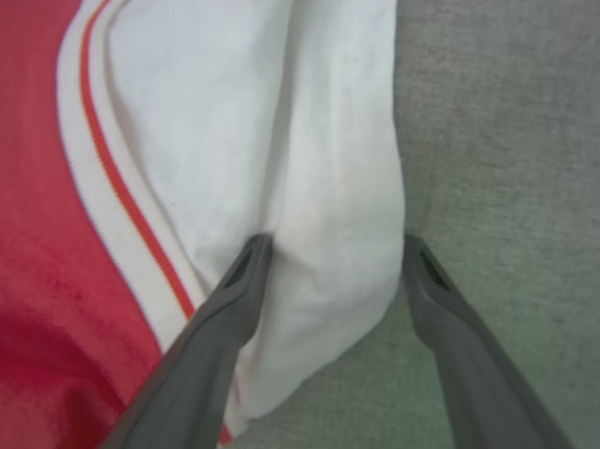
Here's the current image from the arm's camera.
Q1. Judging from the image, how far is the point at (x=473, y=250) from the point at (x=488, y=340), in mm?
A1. ~34 mm.

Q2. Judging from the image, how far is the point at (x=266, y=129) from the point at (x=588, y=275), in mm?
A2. ~106 mm.

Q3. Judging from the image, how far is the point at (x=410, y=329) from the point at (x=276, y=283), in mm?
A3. ~43 mm.

